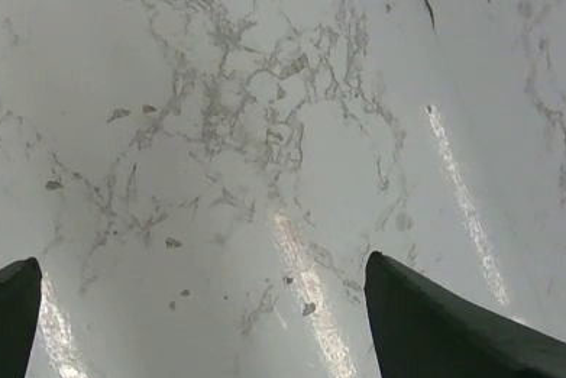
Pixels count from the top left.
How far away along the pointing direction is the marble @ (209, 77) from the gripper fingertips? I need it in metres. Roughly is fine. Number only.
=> 0.23
